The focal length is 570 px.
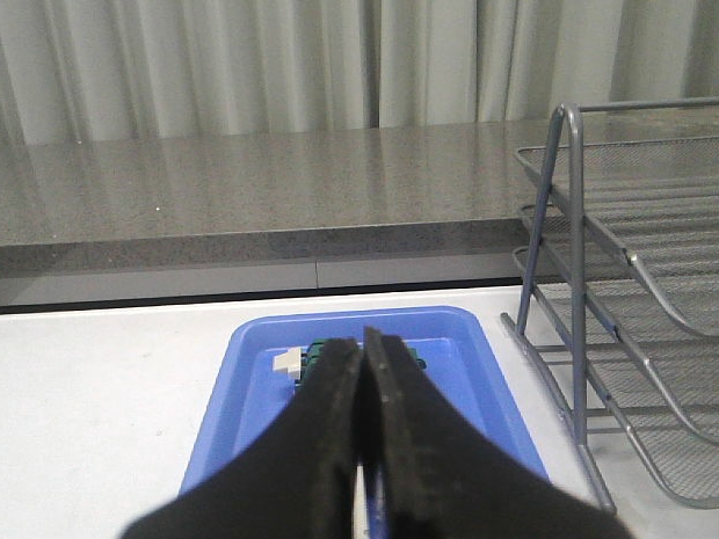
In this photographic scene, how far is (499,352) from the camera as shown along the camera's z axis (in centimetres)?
60.8

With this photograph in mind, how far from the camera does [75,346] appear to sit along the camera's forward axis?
0.67m

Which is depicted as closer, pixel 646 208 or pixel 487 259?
pixel 646 208

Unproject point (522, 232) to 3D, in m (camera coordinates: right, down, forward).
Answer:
(0.204, -0.047, 0.712)

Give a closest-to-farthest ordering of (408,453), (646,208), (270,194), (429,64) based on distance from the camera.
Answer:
(408,453), (646,208), (270,194), (429,64)

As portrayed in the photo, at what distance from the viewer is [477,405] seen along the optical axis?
0.53 m

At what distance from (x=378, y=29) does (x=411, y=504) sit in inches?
49.09

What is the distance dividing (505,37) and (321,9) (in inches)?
15.38

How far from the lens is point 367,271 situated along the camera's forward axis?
0.74 meters

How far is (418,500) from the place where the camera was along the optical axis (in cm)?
6.6

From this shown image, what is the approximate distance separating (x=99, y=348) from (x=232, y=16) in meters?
0.79

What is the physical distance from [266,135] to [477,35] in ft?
1.66

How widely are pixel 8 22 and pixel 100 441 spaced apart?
103.6 centimetres

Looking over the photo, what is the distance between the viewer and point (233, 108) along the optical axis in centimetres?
122.7

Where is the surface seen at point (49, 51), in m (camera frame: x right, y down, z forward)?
(-0.667, -0.469, 1.216)

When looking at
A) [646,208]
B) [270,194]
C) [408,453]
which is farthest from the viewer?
[270,194]

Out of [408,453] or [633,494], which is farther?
[633,494]

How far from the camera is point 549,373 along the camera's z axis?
532 millimetres

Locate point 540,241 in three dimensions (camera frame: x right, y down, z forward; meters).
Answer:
(0.172, -0.026, 0.538)

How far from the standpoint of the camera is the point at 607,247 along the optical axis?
1.291 feet

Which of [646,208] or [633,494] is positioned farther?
[646,208]

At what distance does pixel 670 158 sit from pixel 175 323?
599 mm

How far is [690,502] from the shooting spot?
1.210 feet
